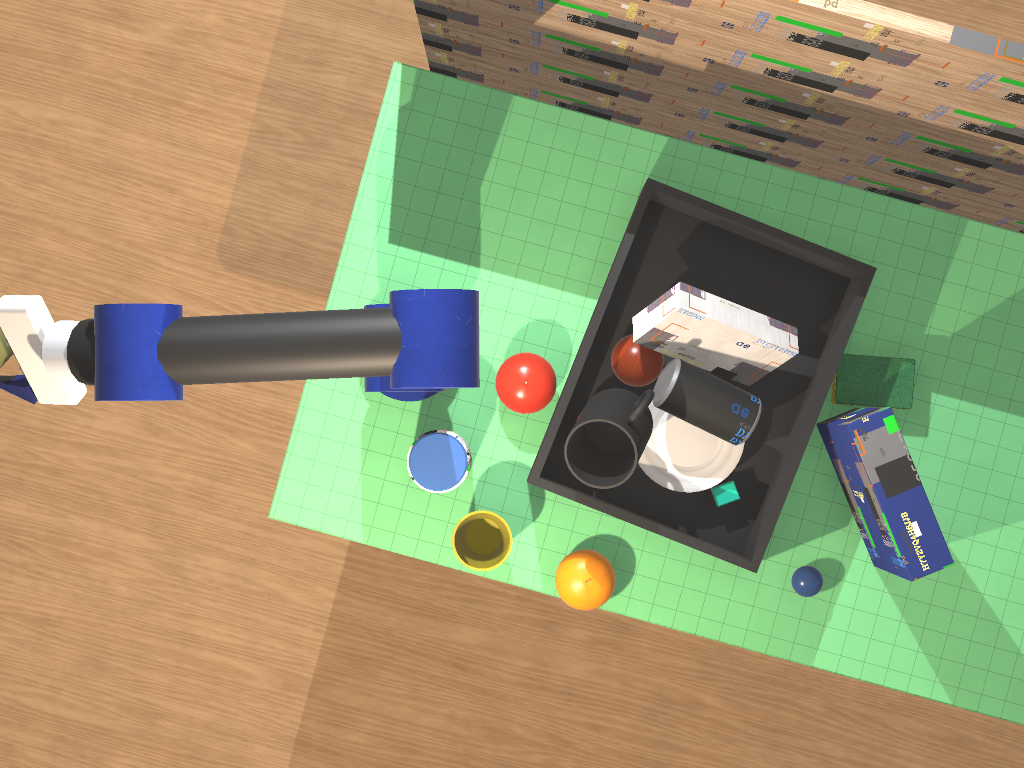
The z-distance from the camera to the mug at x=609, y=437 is 2.8 m.
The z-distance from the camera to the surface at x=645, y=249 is 2.9 m.
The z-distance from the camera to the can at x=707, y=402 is 2.7 m.
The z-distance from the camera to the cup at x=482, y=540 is 2.8 m.
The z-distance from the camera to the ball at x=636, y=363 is 2.8 m.
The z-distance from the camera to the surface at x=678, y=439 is 2.8 m.
